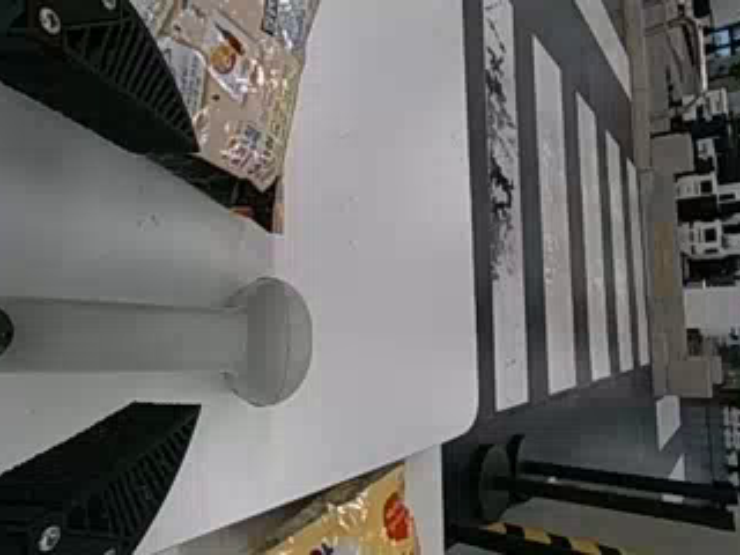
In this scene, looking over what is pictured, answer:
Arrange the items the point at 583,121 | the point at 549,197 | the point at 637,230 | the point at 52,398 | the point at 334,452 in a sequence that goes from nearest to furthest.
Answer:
1. the point at 52,398
2. the point at 334,452
3. the point at 549,197
4. the point at 583,121
5. the point at 637,230

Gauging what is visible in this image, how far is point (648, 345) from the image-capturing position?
5.536m

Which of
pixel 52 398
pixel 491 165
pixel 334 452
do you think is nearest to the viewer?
pixel 52 398

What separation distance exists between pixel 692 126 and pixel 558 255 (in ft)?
16.359

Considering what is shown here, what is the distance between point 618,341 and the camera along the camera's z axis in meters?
4.389

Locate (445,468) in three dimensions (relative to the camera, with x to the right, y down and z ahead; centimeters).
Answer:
(29.3, 74.2, 194.9)

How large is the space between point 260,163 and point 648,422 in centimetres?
600.3

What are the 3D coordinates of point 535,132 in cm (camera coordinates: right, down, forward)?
(101.1, -88.4, 304.7)

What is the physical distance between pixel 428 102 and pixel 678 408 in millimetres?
8098

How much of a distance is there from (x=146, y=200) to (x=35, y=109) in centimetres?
6.3

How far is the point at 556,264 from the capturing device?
3185 mm

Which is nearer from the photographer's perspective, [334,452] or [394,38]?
[334,452]

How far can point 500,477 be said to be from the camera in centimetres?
217.0

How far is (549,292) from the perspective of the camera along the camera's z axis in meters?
3.041

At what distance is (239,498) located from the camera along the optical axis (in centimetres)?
30.4

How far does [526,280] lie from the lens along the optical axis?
2.752m

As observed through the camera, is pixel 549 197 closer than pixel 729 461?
Yes

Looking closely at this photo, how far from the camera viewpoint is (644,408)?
5134 millimetres

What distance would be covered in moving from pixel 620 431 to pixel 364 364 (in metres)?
4.597

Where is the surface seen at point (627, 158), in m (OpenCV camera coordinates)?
(2.772, -1.282, 5.336)

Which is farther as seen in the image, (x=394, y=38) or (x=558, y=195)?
(x=558, y=195)

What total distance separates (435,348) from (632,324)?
5.117 metres

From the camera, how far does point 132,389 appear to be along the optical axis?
259 millimetres
